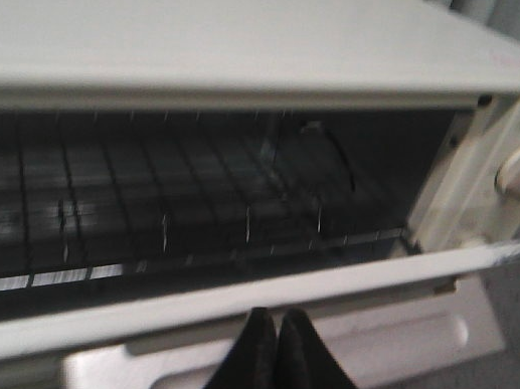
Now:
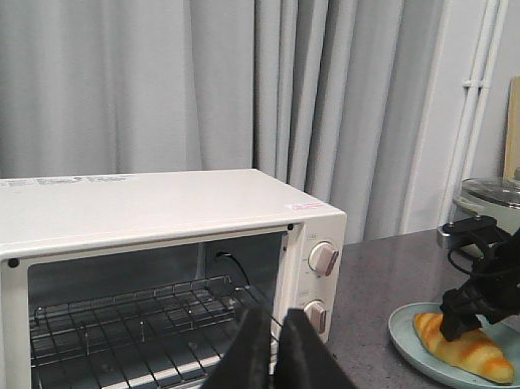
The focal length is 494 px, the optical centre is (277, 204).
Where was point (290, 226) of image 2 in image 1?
[484, 100]
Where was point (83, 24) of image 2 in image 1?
out of view
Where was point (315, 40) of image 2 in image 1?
out of view
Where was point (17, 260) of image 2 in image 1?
out of view
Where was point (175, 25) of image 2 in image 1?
out of view
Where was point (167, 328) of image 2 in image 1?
[207, 239]
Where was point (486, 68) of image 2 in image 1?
out of view
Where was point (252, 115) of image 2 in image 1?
out of view
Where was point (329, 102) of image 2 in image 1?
out of view
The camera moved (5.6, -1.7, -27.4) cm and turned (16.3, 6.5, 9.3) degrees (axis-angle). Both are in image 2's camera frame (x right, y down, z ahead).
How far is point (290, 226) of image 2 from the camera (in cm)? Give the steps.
In image 1: (484, 100)
Lens distortion: small
Corrected for the turn = (484, 100) rotated by (-16.3, -6.5, -9.3) degrees = (409, 217)
Shift in x = 409 - 290 = 119 px
Pixels from centre = 409 - 277 = 132 px
Depth = (focal length × move right - pixels from centre × move ahead) / shift = (494 × 5.6 - 132 × (-27.4)) / 119 = (2766.4 - (-3616.8)) / 119 = 6383.2 / 119 = 53.6 cm
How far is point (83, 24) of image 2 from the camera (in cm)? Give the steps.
In image 1: out of view, so can't triangulate
Depth by eye ≈ 65.7 cm
